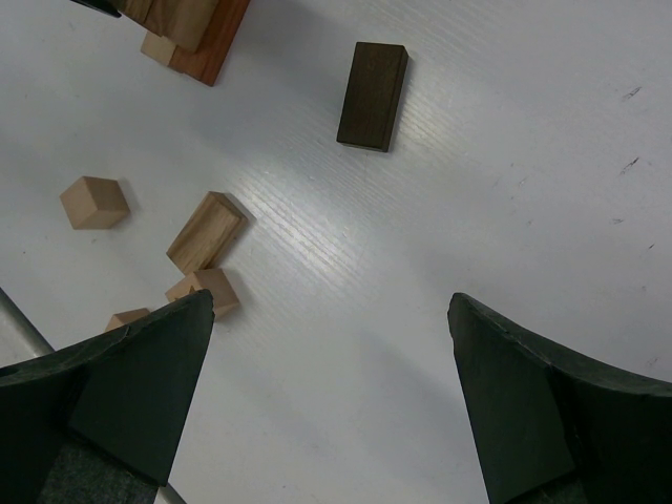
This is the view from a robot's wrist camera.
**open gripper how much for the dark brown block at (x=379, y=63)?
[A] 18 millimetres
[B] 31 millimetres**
B

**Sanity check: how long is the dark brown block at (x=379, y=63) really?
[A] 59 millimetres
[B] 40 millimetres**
A

